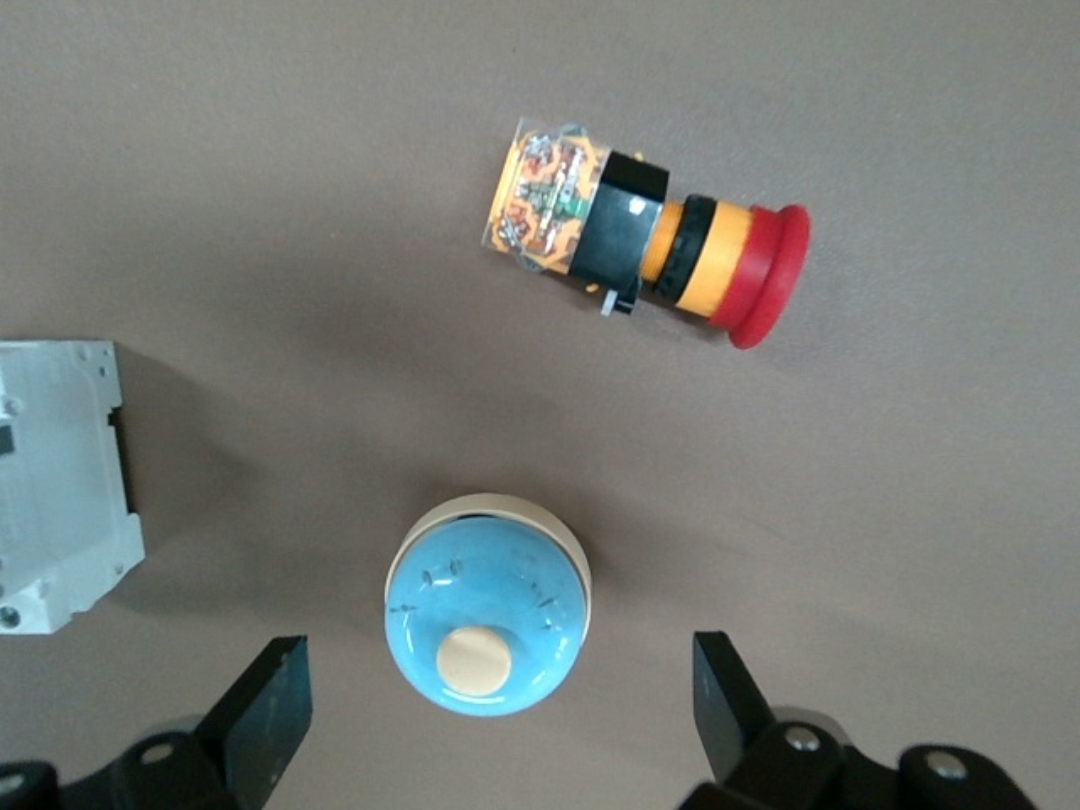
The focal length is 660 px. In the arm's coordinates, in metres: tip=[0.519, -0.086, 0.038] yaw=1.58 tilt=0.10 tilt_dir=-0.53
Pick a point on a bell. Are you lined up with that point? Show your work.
Bell: pixel (486, 601)
Going straight down, the gripper lands at: (504, 623)
Error right in the picture ≈ -0.005 m
Error up in the picture ≈ 0.005 m
Picture right, in the arm's axes = (cos(yaw), sin(yaw)) = (cos(1.58), sin(1.58)) = (-0.009, 1.000)
Picture up, in the arm's axes = (-sin(yaw), cos(yaw)) = (-1.000, -0.009)
Move = error right × picture right + error up × picture up = -0.005 × (-0.009, 1.000) + 0.005 × (-1.000, -0.009) = (-0.005, -0.005) m
Target = tip + move = (0.519, -0.086) + (-0.005, -0.005) = (0.514, -0.091) m
Length of the move = √((-0.005)² + (-0.005)²) = 0.007 m
Lined up (within 0.02 m)? 0.007 < 0.02, so yes
